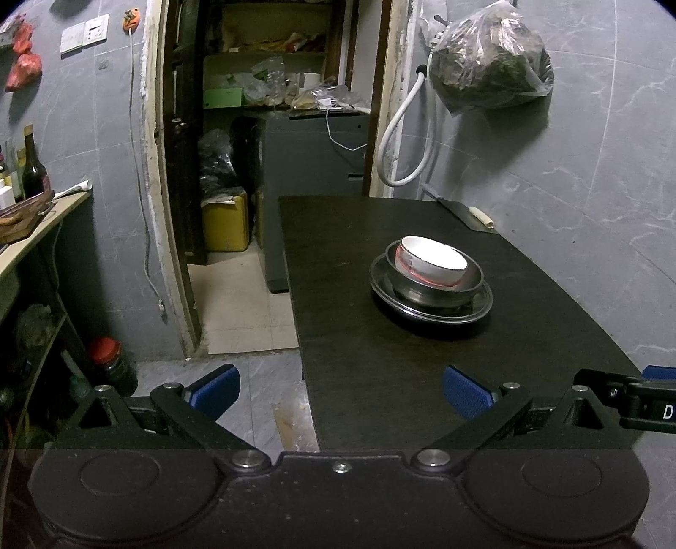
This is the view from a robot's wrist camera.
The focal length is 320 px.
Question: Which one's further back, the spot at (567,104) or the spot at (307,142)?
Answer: the spot at (307,142)

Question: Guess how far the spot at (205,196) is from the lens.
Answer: 166 centimeters

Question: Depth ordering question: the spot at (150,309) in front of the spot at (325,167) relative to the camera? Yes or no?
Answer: yes

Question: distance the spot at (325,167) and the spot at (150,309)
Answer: 92 centimeters

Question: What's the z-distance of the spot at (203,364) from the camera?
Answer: 120 centimeters

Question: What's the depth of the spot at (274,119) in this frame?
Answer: 112 centimeters

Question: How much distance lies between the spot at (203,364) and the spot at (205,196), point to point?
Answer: 99 centimeters

